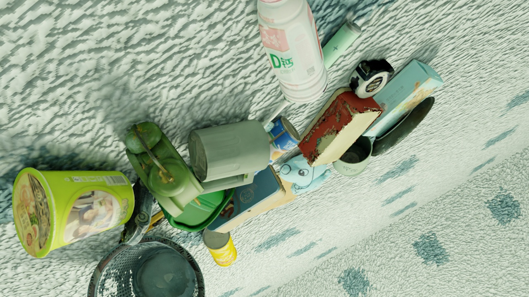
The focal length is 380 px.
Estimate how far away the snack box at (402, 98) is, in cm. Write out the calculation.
Endpoints: (362, 134), (436, 72)
Physical size ≈ 19.3 cm
Size in pixels = √((436 − 362)² + (134 − 72)²) = 97 px
Distance = focal length × physical size / size in pixels = 380 × 19.3 / 97 = 75.6 cm
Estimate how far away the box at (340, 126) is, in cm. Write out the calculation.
Endpoints: (372, 97), (309, 165)
Physical size ≈ 17.6 cm
Size in pixels = √((372 − 309)² + (165 − 97)²) = 93 px
Distance = focal length × physical size / size in pixels = 380 × 17.6 / 93 = 71.9 cm
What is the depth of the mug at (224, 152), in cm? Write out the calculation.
Endpoints: (190, 163), (270, 148)
Physical size ≈ 12.7 cm
Size in pixels = √((270 − 190)² + (163 − 148)²) = 81 px
Distance = focal length × physical size / size in pixels = 380 × 12.7 / 81 = 59.6 cm
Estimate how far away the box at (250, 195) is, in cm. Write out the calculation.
Endpoints: (206, 228), (279, 179)
Physical size ≈ 17.8 cm
Size in pixels = √((279 − 206)² + (228 − 179)²) = 88 px
Distance = focal length × physical size / size in pixels = 380 × 17.8 / 88 = 76.9 cm
